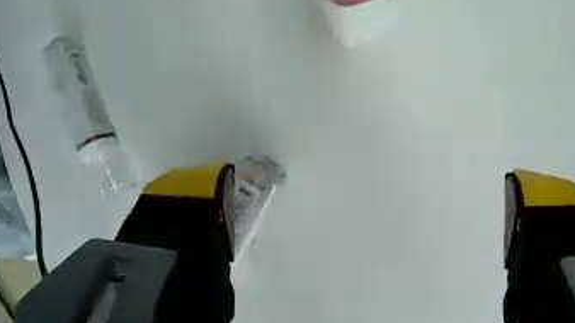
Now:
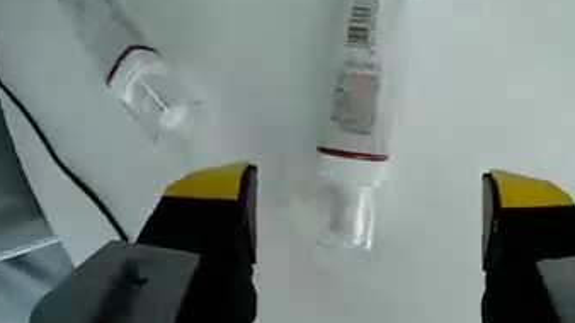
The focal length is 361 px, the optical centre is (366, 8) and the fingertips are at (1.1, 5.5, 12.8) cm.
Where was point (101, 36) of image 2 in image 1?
[73, 113]
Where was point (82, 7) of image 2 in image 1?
[61, 82]
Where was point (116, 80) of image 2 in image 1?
[83, 151]
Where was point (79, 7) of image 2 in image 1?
[58, 81]
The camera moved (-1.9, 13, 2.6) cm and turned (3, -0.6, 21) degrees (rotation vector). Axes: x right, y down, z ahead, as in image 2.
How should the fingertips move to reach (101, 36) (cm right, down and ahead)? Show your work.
Match in image 1: (73, 113)
Lens distortion: too large to triangulate
Depth by eye: about 14.6 cm
Right of the camera: about -13.4 cm
Down from the camera: about 1.4 cm
Offset = (right, down, depth) - fingertips = (-13.4, 1.4, 14.6) - (1.1, 5.5, 12.8) = (-14.5, -4.1, 1.8) cm
Between the fingers? no
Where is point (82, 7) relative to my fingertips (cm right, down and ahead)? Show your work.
Match in image 1: (61, 82)
Lens distortion: too large to triangulate
Depth by eye: about 15.1 cm
Right of the camera: about -15.4 cm
Down from the camera: about -0.1 cm
Offset = (right, down, depth) - fingertips = (-15.4, -0.1, 15.1) - (1.1, 5.5, 12.8) = (-16.5, -5.6, 2.3) cm
Between the fingers? no
